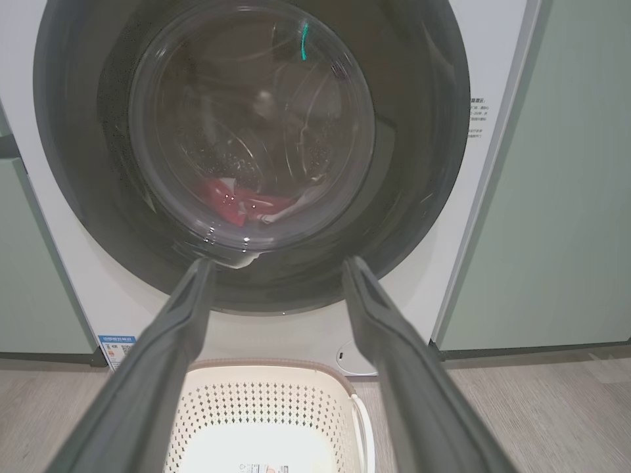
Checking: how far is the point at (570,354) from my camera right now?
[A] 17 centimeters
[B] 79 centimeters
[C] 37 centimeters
[B]
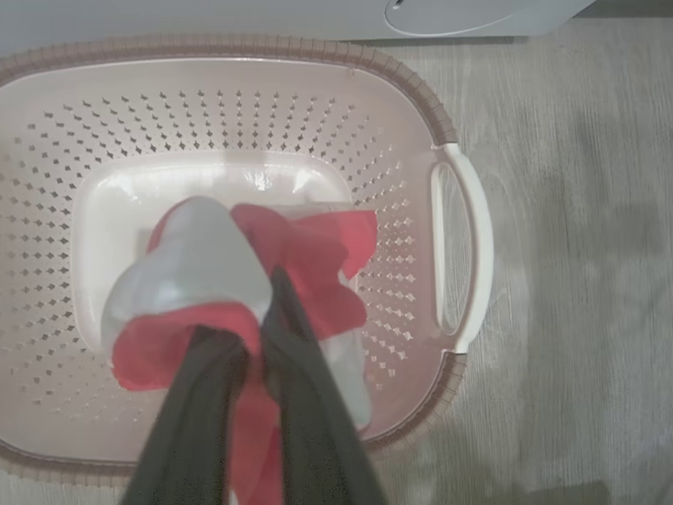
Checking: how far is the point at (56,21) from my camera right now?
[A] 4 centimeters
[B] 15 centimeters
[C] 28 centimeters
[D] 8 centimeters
[C]
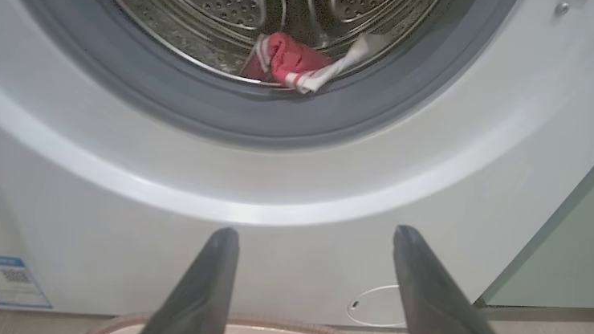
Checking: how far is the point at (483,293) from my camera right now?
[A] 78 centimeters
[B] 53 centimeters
[B]
